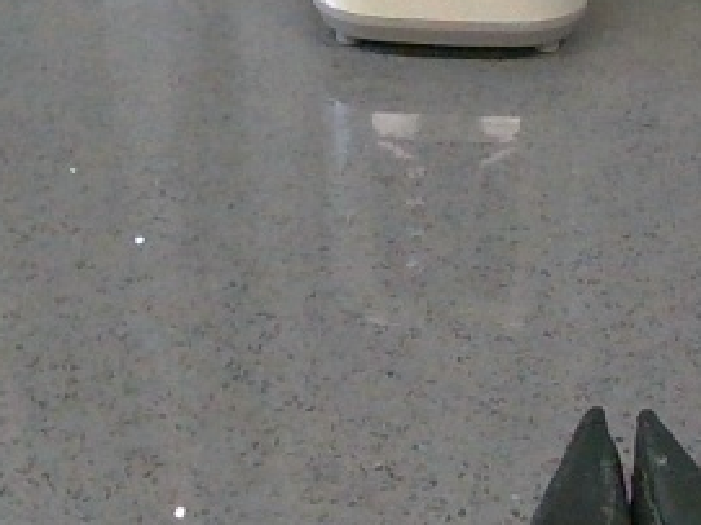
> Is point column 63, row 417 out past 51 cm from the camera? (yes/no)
No
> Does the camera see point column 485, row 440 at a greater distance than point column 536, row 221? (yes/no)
No
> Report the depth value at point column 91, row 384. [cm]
~34.4 cm
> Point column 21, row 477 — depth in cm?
~31.1 cm
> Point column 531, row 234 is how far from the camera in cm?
~40.6 cm
